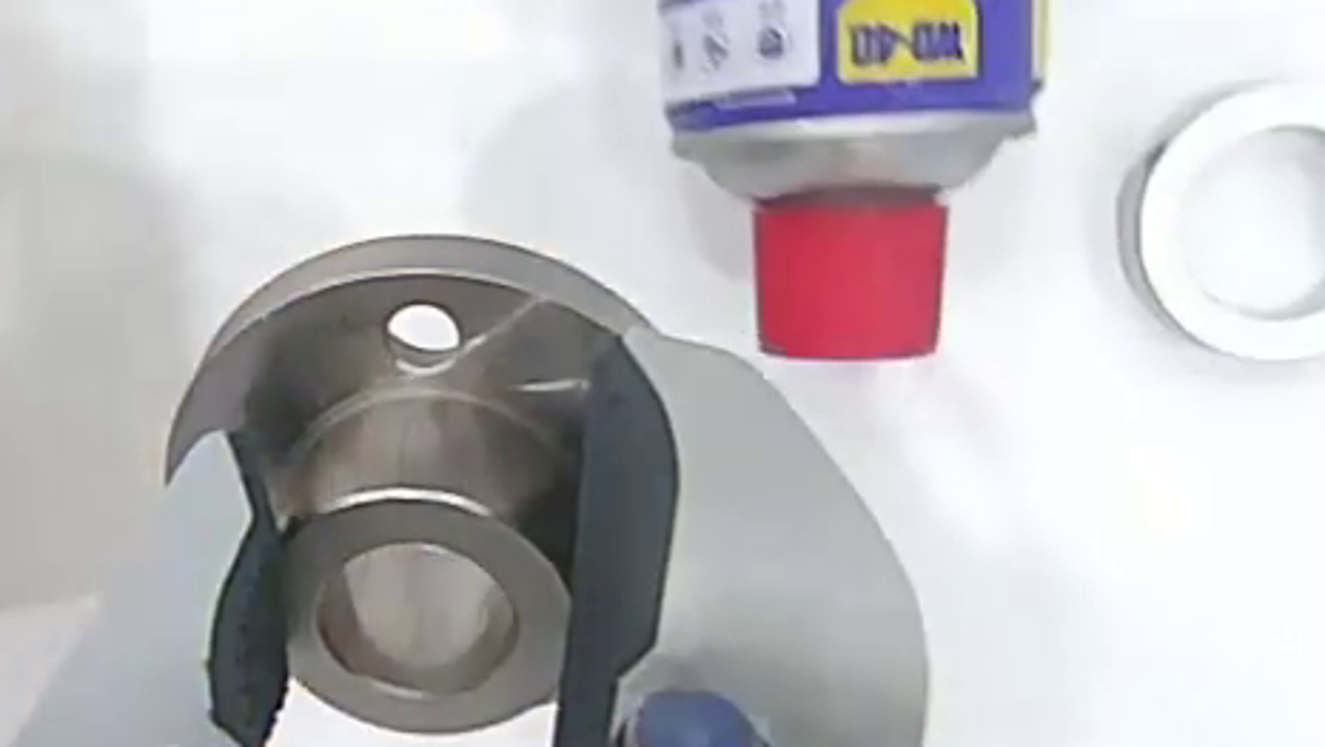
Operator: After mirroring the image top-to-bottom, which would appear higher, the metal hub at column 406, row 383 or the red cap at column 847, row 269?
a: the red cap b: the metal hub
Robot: b
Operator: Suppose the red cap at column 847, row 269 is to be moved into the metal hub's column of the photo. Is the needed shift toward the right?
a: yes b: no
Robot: b
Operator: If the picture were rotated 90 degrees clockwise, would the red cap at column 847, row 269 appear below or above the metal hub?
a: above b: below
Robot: b
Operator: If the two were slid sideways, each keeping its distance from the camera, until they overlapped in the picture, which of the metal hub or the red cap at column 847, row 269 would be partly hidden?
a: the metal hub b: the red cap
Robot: b
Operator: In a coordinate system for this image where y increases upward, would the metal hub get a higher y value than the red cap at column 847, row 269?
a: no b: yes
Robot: a
